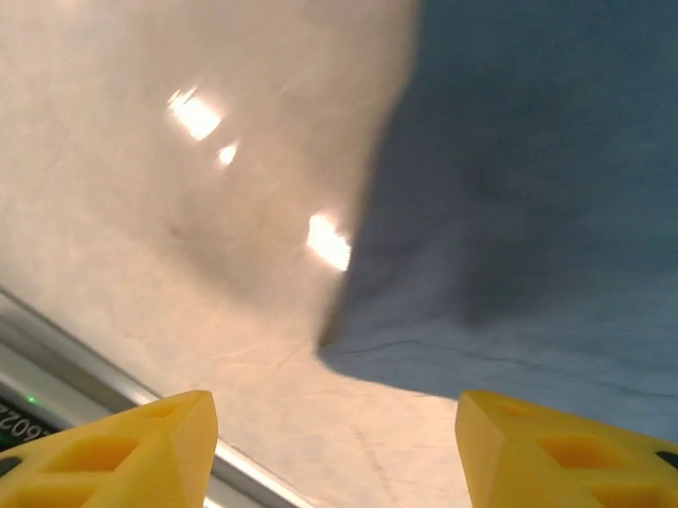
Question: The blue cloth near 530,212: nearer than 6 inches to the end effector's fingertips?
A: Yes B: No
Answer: A

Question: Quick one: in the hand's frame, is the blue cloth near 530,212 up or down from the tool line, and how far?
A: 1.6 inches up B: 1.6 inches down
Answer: A

